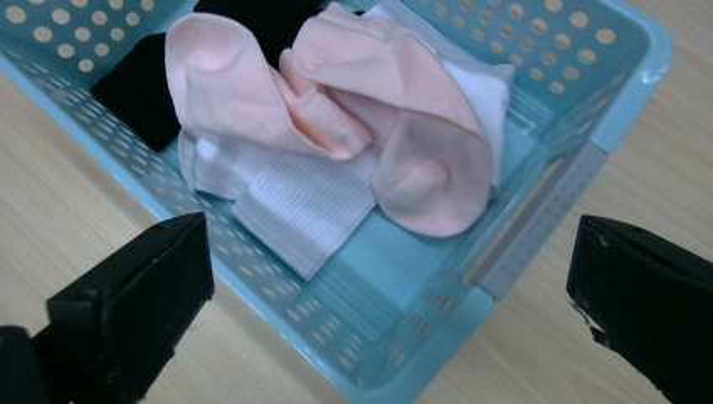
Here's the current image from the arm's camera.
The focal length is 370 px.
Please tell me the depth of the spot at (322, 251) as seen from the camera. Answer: 8.9 in
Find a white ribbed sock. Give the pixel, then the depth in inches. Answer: (306, 206), 9.0 in
